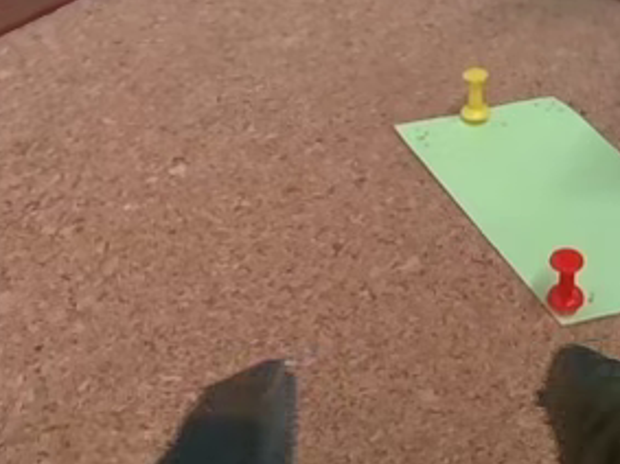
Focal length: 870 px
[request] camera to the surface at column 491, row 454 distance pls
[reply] 6.0 in
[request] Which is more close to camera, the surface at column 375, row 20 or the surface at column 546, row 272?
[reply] the surface at column 546, row 272
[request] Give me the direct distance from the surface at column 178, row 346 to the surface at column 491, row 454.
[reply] 2.5 in
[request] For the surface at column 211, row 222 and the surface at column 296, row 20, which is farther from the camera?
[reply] the surface at column 296, row 20
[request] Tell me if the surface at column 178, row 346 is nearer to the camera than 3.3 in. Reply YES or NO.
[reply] NO
